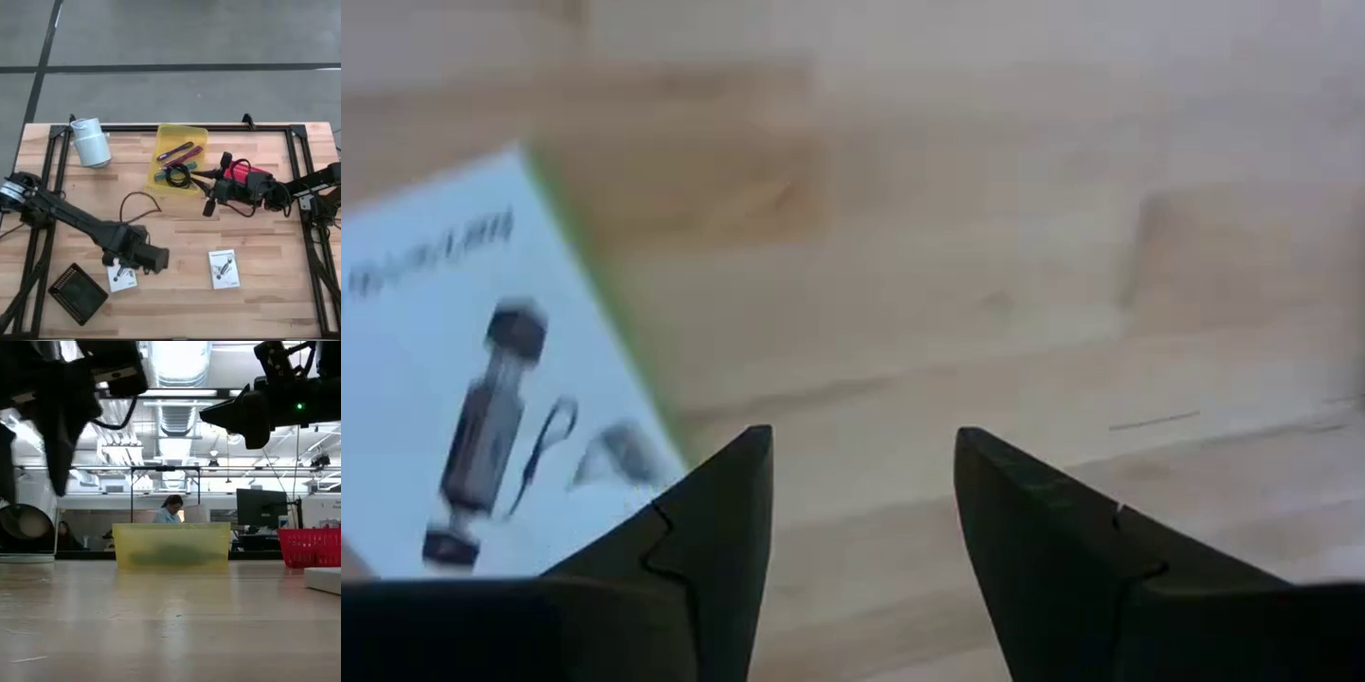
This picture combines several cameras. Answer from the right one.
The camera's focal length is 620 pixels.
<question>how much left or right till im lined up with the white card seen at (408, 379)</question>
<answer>Something like 10.7 centimetres left.</answer>
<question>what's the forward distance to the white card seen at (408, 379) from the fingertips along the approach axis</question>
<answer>It's 3.8 centimetres.</answer>
